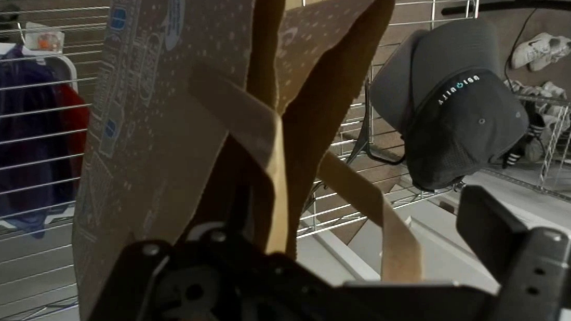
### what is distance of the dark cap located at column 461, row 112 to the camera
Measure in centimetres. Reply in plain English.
The dark cap located at column 461, row 112 is at a depth of 58.4 cm.

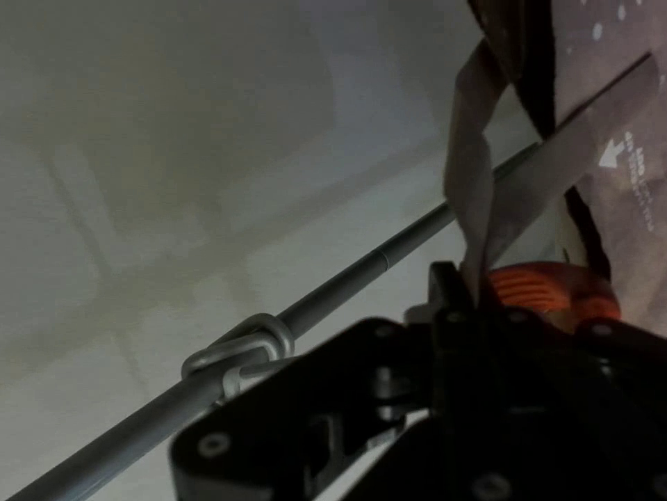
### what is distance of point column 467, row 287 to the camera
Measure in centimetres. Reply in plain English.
Point column 467, row 287 is at a depth of 14.6 cm.

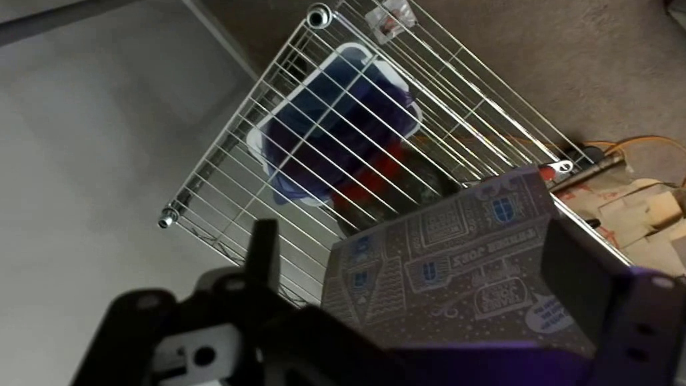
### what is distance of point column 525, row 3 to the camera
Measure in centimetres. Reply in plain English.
Point column 525, row 3 is at a depth of 148.0 cm.

